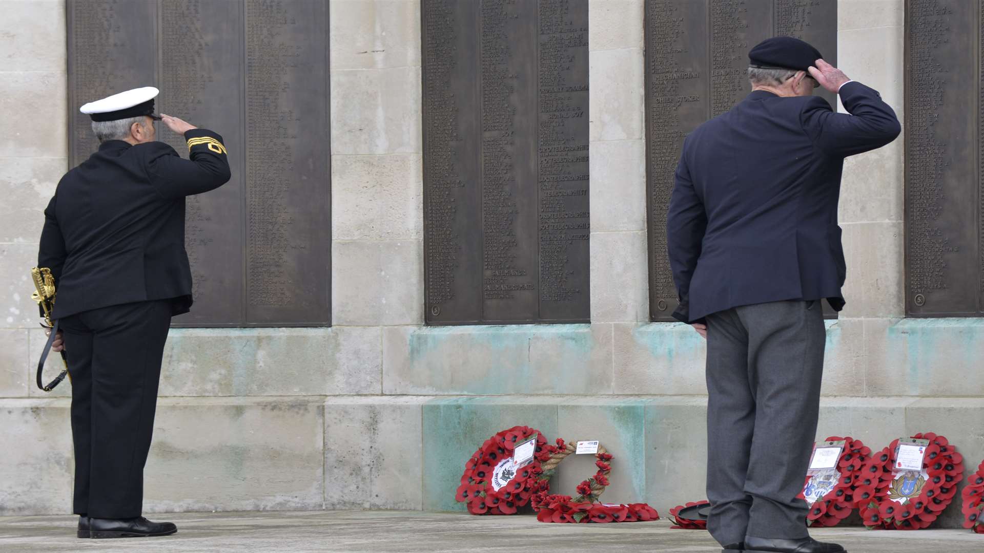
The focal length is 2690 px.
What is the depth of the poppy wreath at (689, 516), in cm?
1321.1
